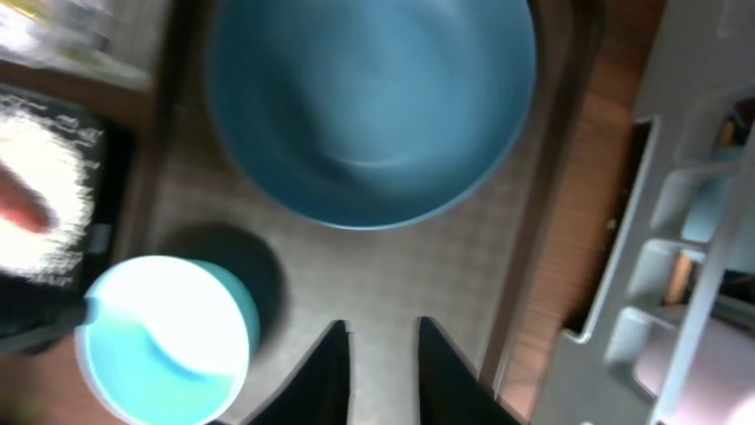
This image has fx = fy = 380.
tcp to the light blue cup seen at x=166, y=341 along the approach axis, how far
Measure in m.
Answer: 0.159 m.
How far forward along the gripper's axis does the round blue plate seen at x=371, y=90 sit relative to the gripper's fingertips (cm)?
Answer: 21.7 cm.
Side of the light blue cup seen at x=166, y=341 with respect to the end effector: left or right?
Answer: Left.
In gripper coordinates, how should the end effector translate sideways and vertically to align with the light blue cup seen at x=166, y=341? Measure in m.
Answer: Left by 0.166 m, down by 0.150 m.
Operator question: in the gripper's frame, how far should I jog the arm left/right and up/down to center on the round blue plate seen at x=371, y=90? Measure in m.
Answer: Left by 0.004 m, up by 0.035 m.
